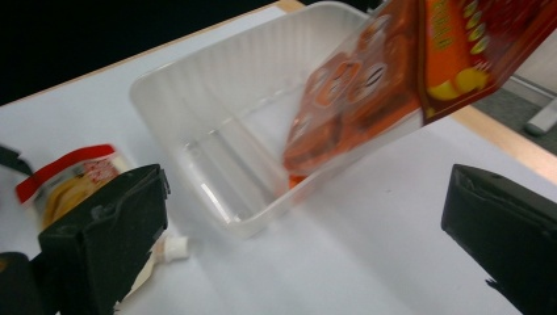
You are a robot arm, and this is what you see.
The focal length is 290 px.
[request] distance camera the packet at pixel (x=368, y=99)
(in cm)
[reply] Around 19.5 cm
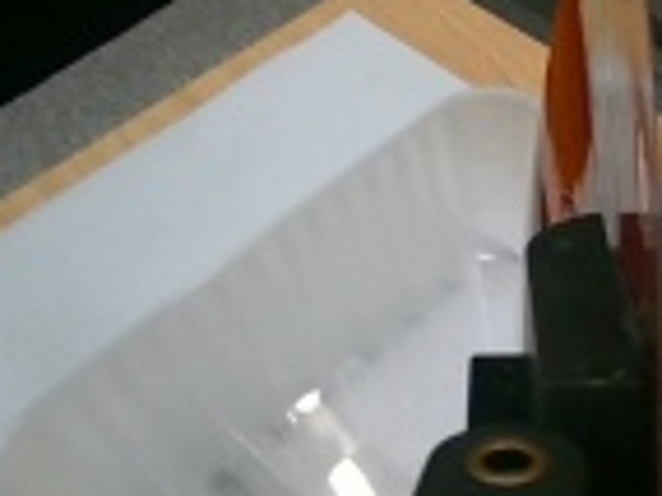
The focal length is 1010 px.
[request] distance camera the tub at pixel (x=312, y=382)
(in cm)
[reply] Around 42.9 cm
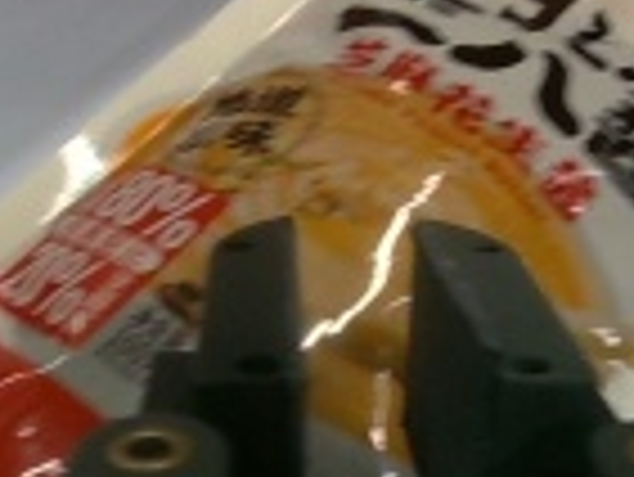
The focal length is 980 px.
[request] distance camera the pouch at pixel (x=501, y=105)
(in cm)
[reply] Around 14.6 cm
